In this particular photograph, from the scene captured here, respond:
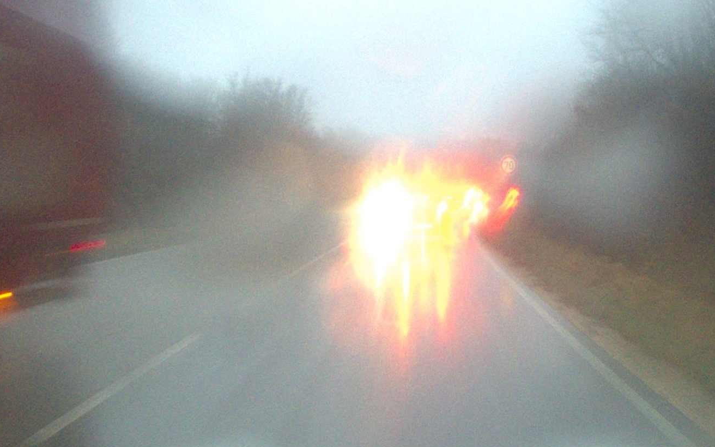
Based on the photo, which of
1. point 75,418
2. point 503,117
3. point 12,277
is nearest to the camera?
point 75,418

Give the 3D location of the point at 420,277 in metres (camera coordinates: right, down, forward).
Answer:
(1.87, 1.52, 26.06)

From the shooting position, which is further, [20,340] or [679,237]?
[679,237]

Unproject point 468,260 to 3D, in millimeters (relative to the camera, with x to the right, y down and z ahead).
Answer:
(4315, 1377, 34083)

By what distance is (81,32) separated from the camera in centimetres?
790

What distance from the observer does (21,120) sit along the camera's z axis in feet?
22.3

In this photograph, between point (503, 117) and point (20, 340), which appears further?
point (503, 117)

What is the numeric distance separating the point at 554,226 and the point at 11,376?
35.6m

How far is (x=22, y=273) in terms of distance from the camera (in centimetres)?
706

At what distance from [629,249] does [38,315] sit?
20.7 meters

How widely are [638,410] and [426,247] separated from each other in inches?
771

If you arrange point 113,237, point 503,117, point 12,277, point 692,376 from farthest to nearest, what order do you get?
point 503,117 → point 113,237 → point 692,376 → point 12,277

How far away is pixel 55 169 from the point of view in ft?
24.5

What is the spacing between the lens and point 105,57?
28.0 ft

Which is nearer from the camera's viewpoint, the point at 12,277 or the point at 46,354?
the point at 12,277

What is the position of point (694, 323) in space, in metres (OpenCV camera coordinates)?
(3.73, 1.06, 9.54)

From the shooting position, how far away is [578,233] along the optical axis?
37494 mm

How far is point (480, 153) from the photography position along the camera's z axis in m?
34.0

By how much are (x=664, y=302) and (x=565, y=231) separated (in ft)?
72.4

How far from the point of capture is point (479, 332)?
34.0m

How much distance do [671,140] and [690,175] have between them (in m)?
9.55

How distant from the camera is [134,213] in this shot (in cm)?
946

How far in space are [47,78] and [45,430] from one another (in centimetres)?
287
